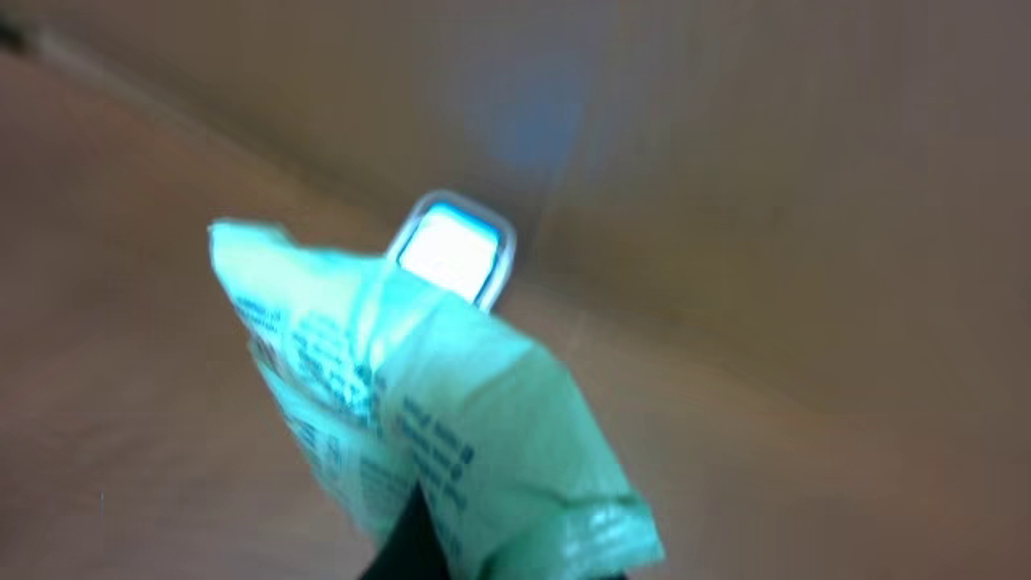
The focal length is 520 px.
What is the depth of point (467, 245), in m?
0.40
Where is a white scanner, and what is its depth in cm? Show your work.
Location: (455, 252)
Endpoints: (407, 219), (511, 271)
Apparent size = √((511 − 407)² + (271 − 219)²) = 116 px
True size ≈ 9.0 cm
Depth = focal length × true size ÷ apparent size = 520 × 9.0 ÷ 116 = 40.3 cm
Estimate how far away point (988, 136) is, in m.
0.27
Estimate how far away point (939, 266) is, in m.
0.35
